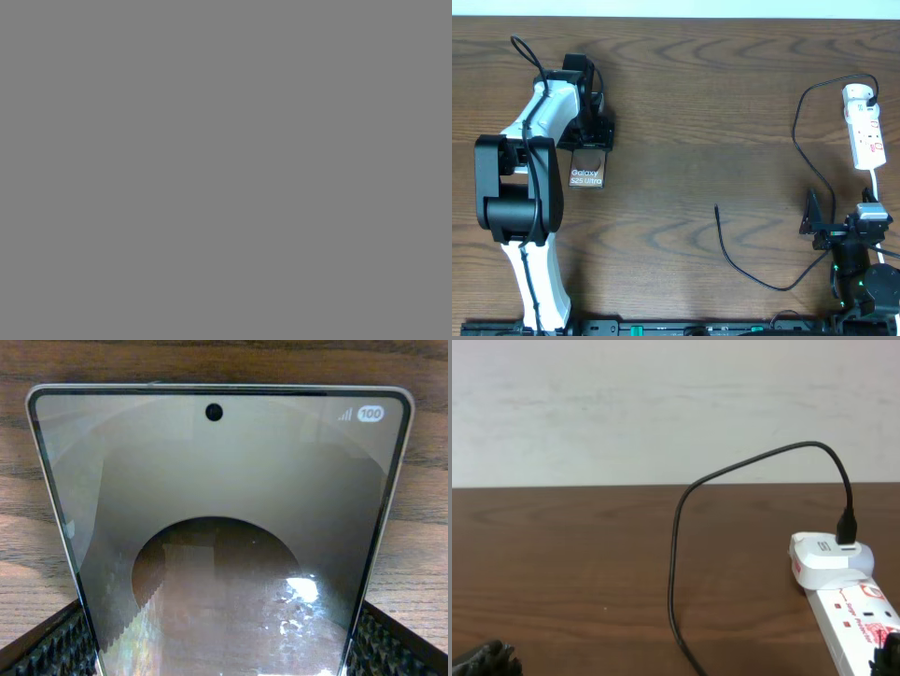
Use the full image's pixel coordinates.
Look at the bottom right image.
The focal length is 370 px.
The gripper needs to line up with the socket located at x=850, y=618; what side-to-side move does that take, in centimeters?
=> 13.3 centimeters to the right
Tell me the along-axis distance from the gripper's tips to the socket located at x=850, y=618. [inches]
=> 6.8 inches
